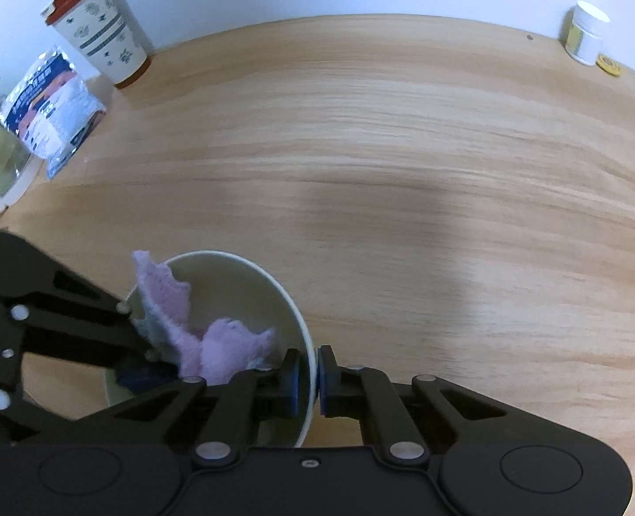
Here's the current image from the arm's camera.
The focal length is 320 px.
Operator: What's the depth of pixel [201, 243] in this frame? Tell me briefly.
Robot: Looks like 23.2cm.
Operator: Find which of pixel [534, 150] and pixel [31, 330] lies farther from the camera. Answer in a sentence.
Robot: That's pixel [534, 150].
Operator: I want to know how far pixel [360, 506] is from the camera. Tell me briefly.
Robot: Roughly 3.9cm from the viewpoint.
Operator: Is pixel [211, 113] further away from the camera than pixel [111, 345]? Answer yes or no.
Robot: Yes
Operator: For this image, determine the depth of pixel [566, 340]. Answer in a sentence.
Robot: The camera is 15.3cm from pixel [566, 340].
